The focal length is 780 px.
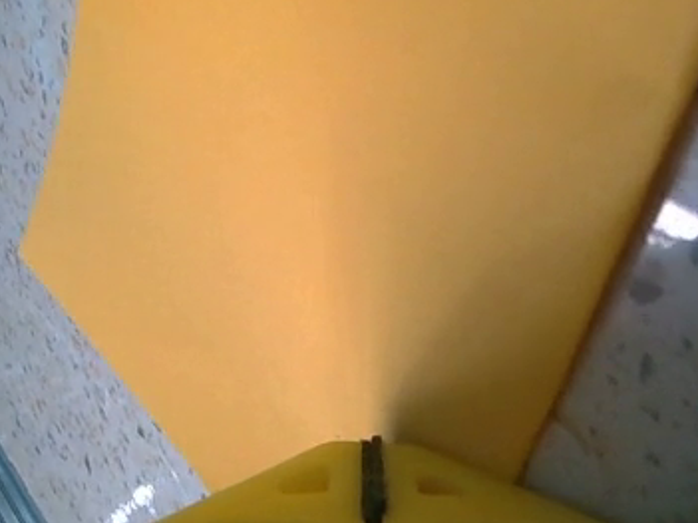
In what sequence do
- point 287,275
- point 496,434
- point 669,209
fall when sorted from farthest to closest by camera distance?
point 287,275 → point 496,434 → point 669,209

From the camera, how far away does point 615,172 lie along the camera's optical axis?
61 millimetres

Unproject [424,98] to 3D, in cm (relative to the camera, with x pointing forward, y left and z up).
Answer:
(7.4, -0.7, 1.6)

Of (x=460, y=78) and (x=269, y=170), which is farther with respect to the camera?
(x=269, y=170)

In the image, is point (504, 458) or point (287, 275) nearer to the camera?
point (504, 458)

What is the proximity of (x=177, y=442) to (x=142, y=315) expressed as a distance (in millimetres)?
25

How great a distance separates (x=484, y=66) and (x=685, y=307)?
0.026m

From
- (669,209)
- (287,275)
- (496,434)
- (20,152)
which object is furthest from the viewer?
(20,152)

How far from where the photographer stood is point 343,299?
9.5 cm

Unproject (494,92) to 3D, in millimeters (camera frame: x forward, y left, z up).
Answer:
(67, -13, 15)

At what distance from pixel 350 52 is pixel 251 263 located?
3.9 cm

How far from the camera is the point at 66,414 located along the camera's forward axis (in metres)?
0.207

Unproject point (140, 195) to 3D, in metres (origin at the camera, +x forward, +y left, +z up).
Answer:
(0.130, 0.035, 0.011)

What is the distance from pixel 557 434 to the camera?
75 mm

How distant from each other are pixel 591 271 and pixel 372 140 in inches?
1.08

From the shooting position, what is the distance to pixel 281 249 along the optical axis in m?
0.102

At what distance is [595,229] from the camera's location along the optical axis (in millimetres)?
64

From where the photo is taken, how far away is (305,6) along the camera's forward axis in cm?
8.3

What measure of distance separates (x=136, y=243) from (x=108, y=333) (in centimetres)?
3.3

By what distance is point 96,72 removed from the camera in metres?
0.129

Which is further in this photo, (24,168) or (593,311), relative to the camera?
(24,168)

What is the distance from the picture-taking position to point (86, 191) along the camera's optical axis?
148 mm

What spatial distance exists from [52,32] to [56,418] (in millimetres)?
117
